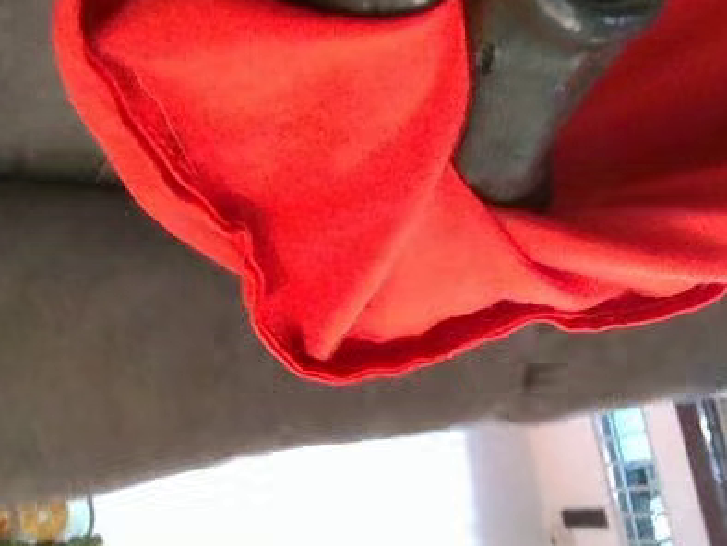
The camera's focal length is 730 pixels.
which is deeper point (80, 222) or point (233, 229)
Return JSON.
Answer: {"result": "point (80, 222)"}
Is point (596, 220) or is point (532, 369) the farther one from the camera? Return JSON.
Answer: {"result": "point (532, 369)"}
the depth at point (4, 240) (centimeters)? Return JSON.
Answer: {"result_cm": 44.7}
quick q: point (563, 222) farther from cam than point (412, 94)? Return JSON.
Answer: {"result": true}
